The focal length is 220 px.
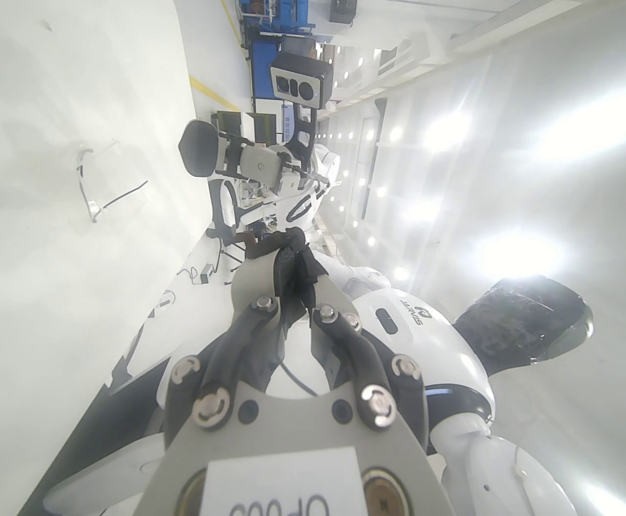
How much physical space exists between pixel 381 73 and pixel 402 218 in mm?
3508

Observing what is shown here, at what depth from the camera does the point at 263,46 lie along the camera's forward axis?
14.967 ft

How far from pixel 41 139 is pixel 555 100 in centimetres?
479.4

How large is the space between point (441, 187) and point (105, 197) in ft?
17.12

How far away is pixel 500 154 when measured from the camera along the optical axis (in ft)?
11.25

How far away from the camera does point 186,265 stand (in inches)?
81.84

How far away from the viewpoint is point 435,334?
0.42 meters

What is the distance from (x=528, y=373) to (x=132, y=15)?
531.3 centimetres

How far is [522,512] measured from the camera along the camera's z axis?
255 millimetres

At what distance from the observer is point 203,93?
2.51m

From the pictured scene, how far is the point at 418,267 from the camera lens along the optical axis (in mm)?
4940

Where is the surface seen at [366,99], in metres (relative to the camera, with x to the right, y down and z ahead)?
(1.786, -4.272, 5.963)

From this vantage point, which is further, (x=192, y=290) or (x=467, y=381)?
(x=192, y=290)

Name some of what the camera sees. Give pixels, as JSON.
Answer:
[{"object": "zip tie", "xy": [126, 193]}, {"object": "pale strand", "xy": [83, 185]}]

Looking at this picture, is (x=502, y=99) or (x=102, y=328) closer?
(x=102, y=328)

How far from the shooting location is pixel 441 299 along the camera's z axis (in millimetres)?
4440

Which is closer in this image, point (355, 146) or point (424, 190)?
point (424, 190)

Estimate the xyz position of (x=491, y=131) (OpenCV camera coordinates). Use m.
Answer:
(3.062, -2.011, 3.509)
